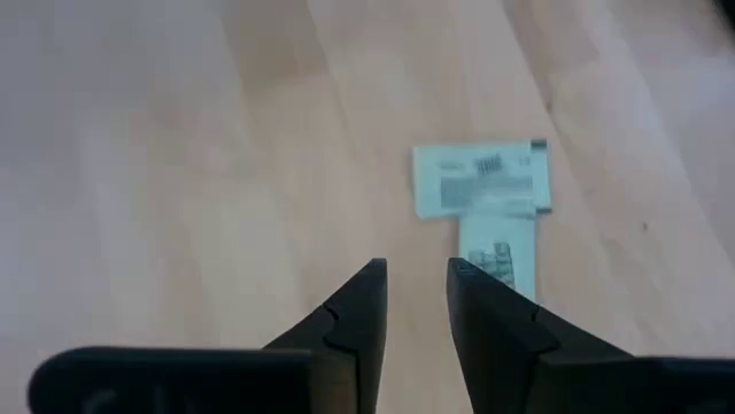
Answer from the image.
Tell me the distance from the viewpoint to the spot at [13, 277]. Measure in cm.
19.5 centimetres
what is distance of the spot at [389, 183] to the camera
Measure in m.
0.183 metres
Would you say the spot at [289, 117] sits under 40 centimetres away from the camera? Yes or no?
yes
